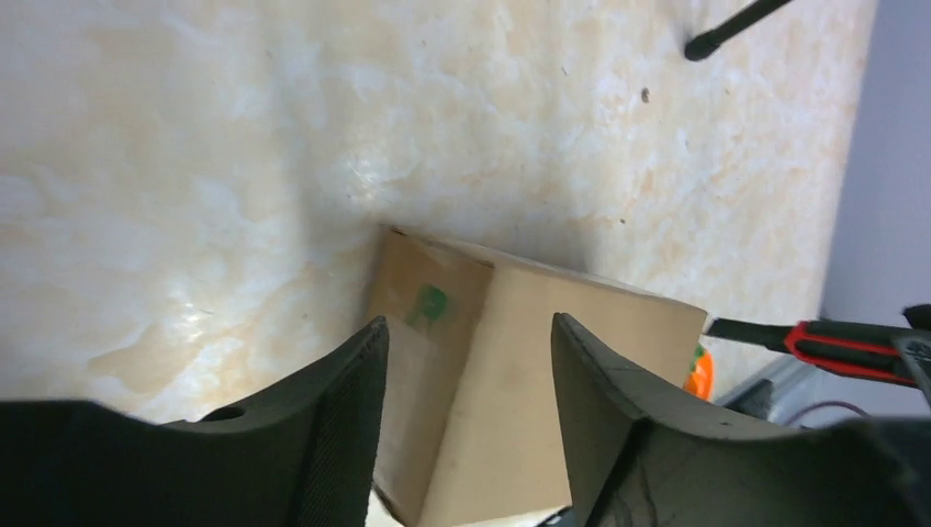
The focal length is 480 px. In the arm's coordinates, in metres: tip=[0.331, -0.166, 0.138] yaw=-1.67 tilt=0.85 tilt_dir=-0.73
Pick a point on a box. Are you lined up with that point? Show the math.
Box: pixel (470, 466)
Spot straight below the gripper: (343, 259)
Offset right in the picture ≈ 0.017 m
Offset up in the picture ≈ -0.074 m
Picture right, in the arm's axes = (cos(yaw), sin(yaw)) = (cos(-1.67), sin(-1.67)) = (-0.099, -0.995)
Picture up, in the arm's axes = (-sin(yaw), cos(yaw)) = (0.995, -0.099)
Move = offset right * picture right + offset up * picture up = 0.017 * (-0.099, -0.995) + (-0.074) * (0.995, -0.099) = (-0.075, -0.010) m
Target = tip + move = (0.331, -0.166) + (-0.075, -0.010) = (0.256, -0.176) m
Length of the move = sqrt((-0.075)^2 + (-0.010)^2) = 0.076 m
Lined up (within 0.02 m)? 0.076 >= 0.02, so no
